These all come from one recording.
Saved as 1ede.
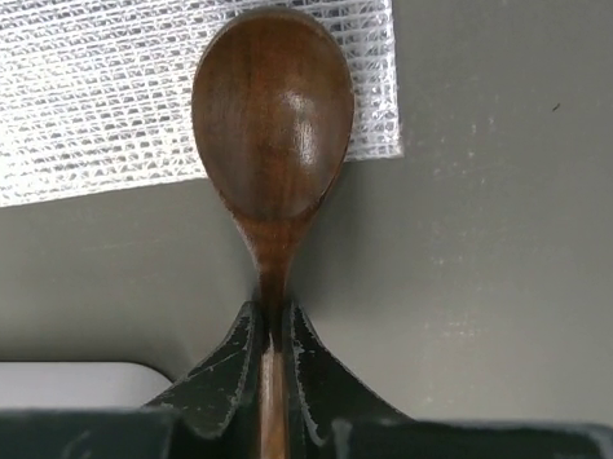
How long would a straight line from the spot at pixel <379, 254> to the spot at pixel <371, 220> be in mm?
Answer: 11 millimetres
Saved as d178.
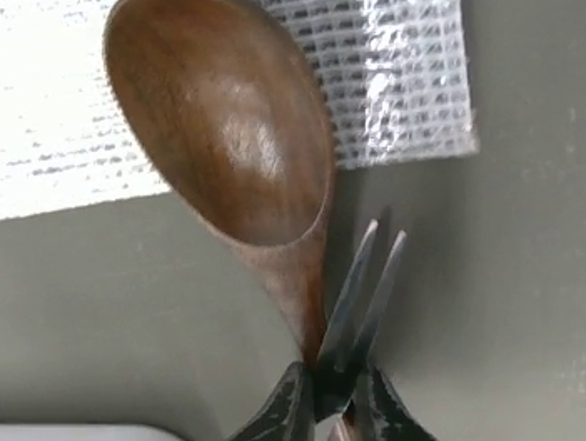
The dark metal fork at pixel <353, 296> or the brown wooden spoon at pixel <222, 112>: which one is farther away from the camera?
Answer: the dark metal fork
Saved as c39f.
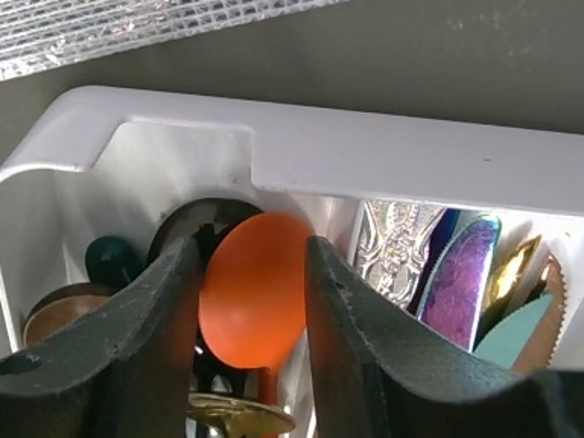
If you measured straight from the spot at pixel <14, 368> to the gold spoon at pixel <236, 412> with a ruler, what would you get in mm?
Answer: 119 millimetres
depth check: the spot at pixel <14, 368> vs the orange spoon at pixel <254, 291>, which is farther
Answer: the orange spoon at pixel <254, 291>
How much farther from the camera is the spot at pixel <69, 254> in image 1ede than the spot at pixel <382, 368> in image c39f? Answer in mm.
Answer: 68 millimetres
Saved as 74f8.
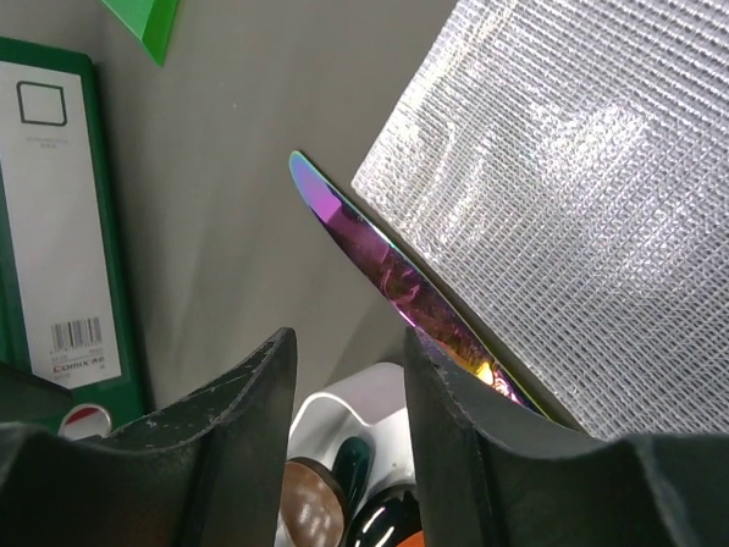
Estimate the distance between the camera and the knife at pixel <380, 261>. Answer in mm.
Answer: 187 millimetres
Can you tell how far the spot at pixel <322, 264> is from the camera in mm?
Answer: 206 millimetres
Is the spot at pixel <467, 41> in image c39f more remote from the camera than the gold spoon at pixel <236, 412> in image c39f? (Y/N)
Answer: N
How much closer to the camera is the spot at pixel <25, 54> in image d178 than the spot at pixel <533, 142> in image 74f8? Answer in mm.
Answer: 23 millimetres
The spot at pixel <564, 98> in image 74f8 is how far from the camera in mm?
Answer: 137 millimetres
